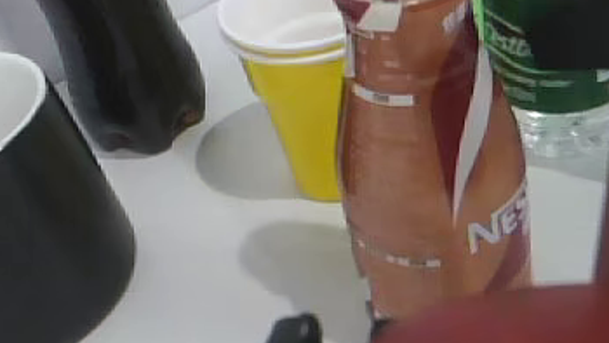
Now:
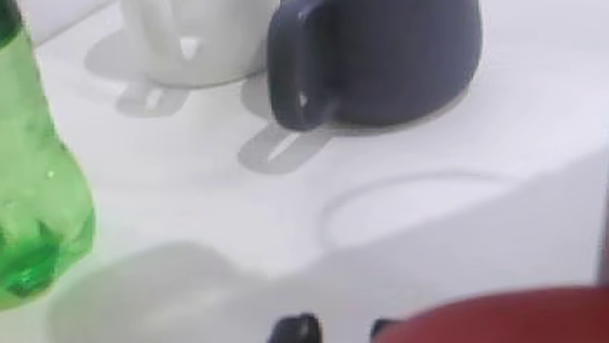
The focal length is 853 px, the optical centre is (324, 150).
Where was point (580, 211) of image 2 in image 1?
out of view
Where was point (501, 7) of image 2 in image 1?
out of view
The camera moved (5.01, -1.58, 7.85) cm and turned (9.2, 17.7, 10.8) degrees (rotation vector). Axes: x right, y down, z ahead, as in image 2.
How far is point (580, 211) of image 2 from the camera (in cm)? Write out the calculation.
Same point in image 1: out of view, so can't triangulate
Depth by eye ≈ 30.3 cm
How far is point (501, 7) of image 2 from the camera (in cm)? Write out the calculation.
Same point in image 1: out of view, so can't triangulate
Depth by eye ≈ 45.6 cm
